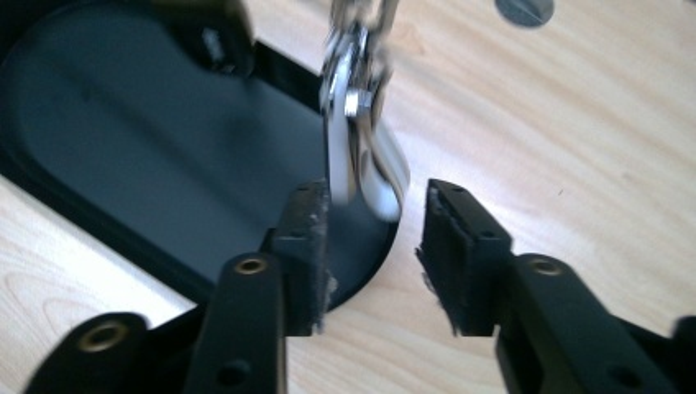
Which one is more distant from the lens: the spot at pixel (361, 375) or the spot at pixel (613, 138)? the spot at pixel (613, 138)
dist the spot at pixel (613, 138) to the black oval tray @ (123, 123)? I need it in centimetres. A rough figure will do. about 35 centimeters
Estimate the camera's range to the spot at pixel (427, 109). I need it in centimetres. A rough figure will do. about 26 centimeters
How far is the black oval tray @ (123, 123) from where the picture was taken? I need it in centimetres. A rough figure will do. about 24 centimeters
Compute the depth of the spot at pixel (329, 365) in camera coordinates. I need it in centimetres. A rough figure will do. about 22 centimeters
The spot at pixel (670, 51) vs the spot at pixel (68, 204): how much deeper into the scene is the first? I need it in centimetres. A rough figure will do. about 6 centimeters
